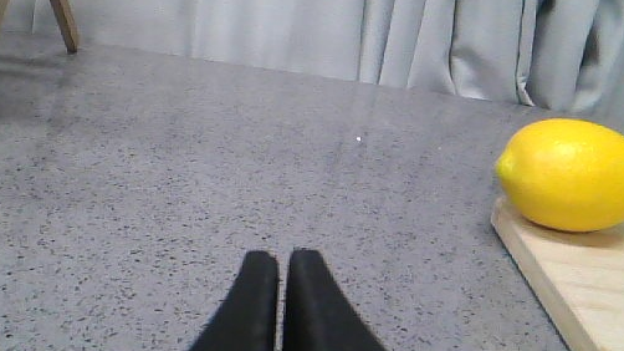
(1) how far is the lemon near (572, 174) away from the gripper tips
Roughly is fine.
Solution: Approximately 27 centimeters
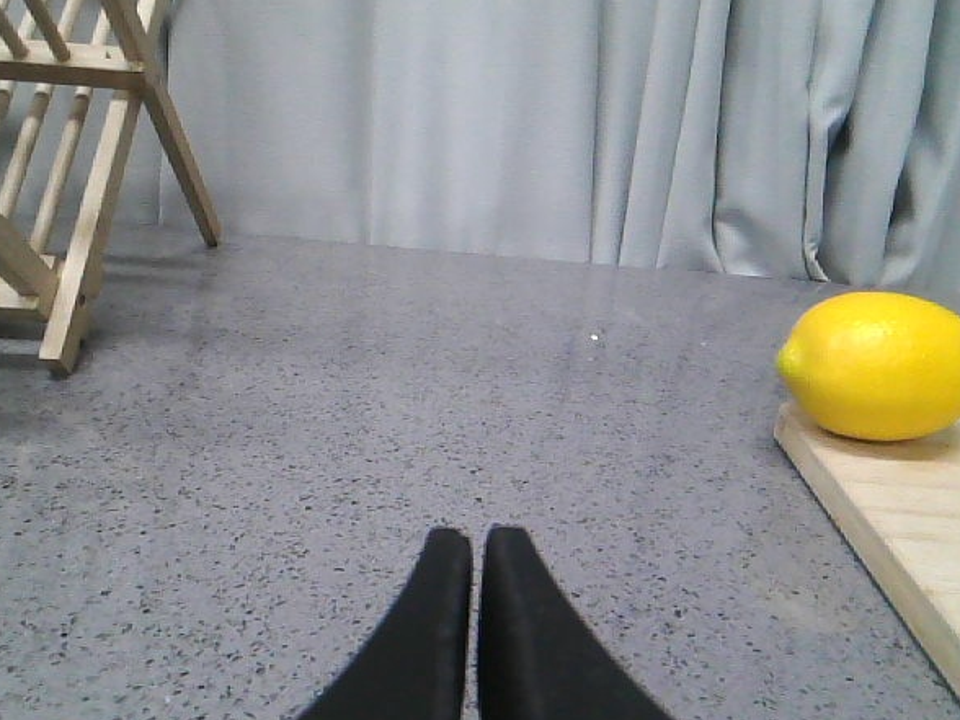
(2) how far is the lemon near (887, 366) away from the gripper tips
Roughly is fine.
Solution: Approximately 27 centimeters
